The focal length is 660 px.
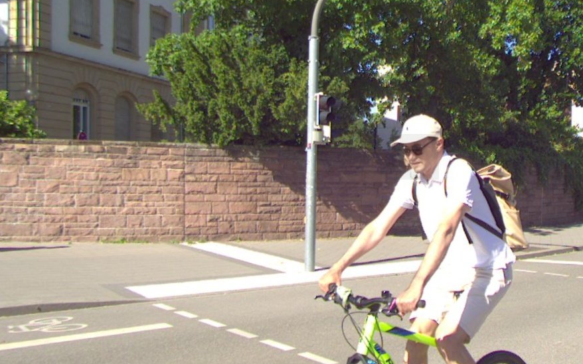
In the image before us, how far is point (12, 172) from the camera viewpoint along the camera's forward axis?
1550 centimetres

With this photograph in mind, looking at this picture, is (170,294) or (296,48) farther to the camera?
(296,48)

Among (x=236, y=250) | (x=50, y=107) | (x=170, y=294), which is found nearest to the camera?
(x=170, y=294)

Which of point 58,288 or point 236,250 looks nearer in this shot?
point 58,288

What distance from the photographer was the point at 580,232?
20019 millimetres

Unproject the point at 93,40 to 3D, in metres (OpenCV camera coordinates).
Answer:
(-8.83, -6.15, 30.85)

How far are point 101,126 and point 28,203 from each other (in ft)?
53.8

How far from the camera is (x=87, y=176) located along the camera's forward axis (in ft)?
51.6

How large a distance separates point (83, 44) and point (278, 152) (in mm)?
17009

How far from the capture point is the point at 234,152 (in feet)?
54.1

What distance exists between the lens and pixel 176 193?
16.1 meters

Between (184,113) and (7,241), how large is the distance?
4848 millimetres

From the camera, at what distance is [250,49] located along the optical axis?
51.5ft

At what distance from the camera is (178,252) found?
1408cm

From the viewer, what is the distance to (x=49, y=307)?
341 inches

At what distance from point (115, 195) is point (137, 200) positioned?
0.50 m

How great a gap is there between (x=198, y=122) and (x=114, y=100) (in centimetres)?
1798

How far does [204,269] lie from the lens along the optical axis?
39.0 feet

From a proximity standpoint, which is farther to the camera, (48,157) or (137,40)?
(137,40)

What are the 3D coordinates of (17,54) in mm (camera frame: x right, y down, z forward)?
(-10827, -4924, 27600)

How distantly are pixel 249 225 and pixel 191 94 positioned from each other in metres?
3.40

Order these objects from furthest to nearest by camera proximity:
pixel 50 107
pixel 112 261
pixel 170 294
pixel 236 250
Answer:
pixel 50 107 > pixel 236 250 > pixel 112 261 > pixel 170 294

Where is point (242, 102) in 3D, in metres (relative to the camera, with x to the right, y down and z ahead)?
(-1.08, -1.75, 15.24)
